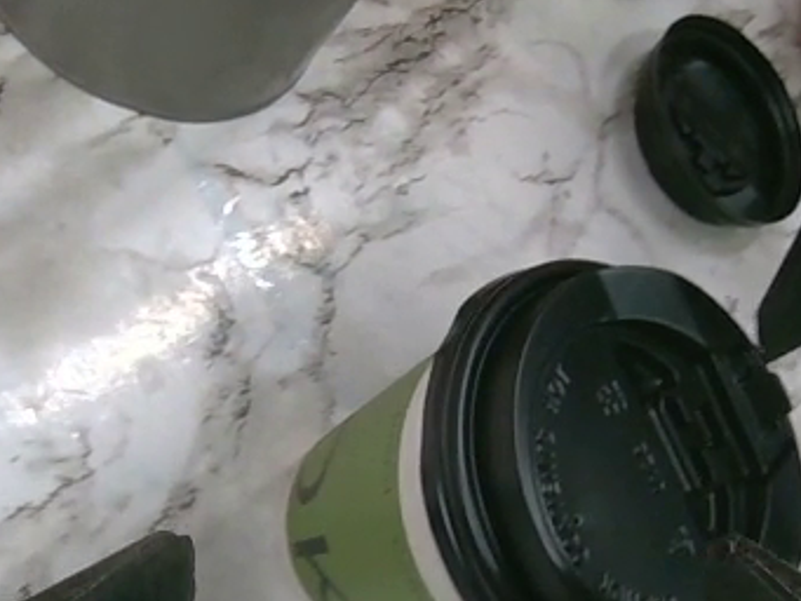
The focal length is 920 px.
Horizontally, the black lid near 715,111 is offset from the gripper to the right.
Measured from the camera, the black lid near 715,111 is 394 millimeters away.
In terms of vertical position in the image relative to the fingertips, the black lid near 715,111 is further up.
